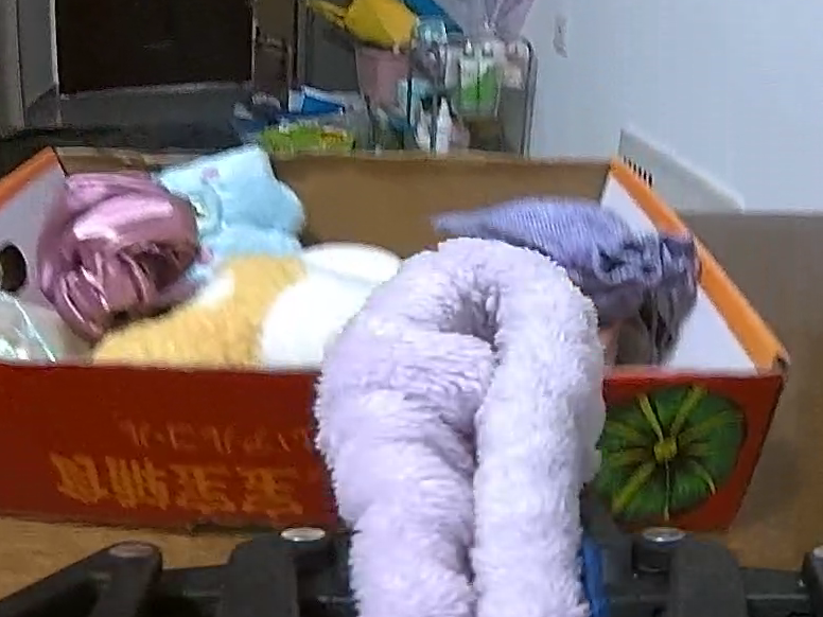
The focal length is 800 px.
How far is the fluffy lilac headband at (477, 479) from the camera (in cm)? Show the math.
Actual size ≈ 4.0 cm
Edge pixels: (332, 479), (588, 479)
Size in the image = 588 - 332 = 256 px
Distance from the camera = focal length * actual size / size in the image = 800 * 4.0 / 256 = 12.5 cm
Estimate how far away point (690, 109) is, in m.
1.257
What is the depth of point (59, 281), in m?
0.273
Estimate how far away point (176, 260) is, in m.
0.287
